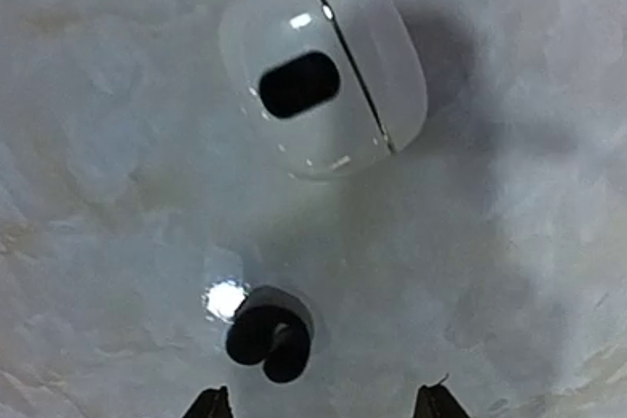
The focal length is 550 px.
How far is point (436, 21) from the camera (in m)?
0.14
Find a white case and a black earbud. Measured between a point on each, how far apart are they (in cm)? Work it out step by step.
White case: pixel (322, 65), depth ≈ 12.4 cm
Black earbud: pixel (269, 336), depth ≈ 15.8 cm
Gap in the image plane ≈ 7.9 cm
Depth gap = 15.8 - 12.4 = 3.4 cm
Straight-line distance = √(gap in the image plane² + depth gap²) = √(7.9² + 3.4²) = 8.6 cm
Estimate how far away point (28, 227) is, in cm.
16.0
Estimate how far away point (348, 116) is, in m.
0.13
